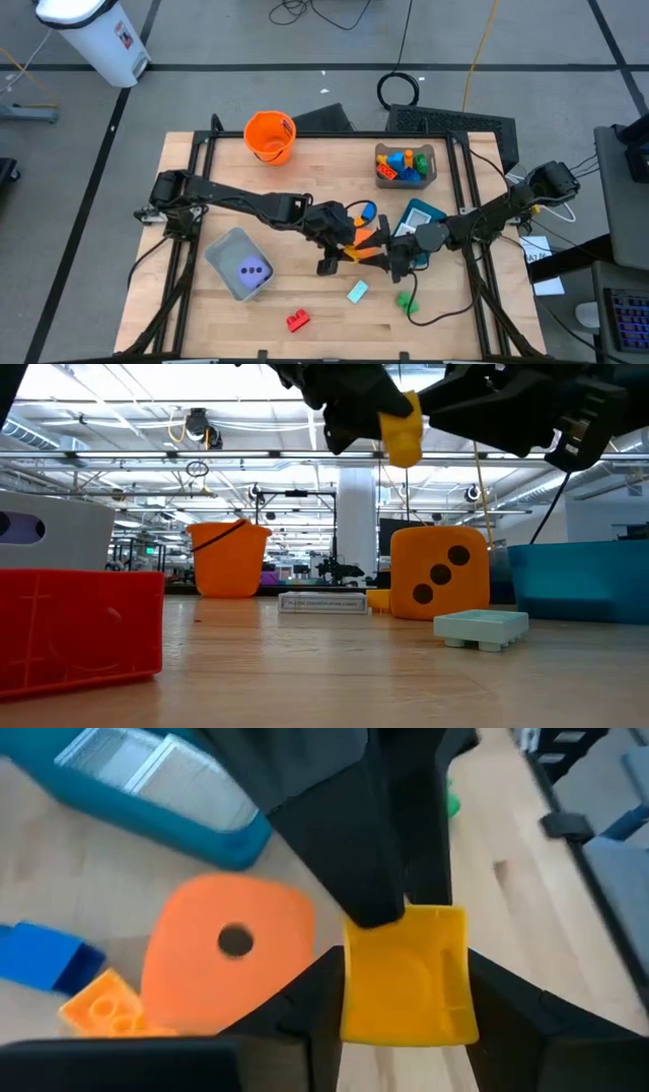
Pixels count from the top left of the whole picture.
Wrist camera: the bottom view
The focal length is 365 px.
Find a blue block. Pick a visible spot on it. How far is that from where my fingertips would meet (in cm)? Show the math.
Where the fingertips would meet: at (395, 957), depth ~ 11.0 cm
Blue block: at (39, 958), depth ~ 20.2 cm
Ahead = object depth - fingertip depth = 20.2 - 11.0 = 9.2 cm
Right of the fingertips ~ -19.1 cm
Down from the fingertips ~ 1.7 cm
Straight-line distance = sqrt(ahead**2 + right**2 + down**2) = sqrt(9.2**2 + (-19.1)**2 + 1.7**2) = 21.3 cm
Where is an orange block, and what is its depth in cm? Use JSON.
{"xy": [106, 1008], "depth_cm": 20.7}
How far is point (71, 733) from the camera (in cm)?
27.5
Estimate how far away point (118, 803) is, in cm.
23.4
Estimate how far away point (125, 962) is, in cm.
23.8
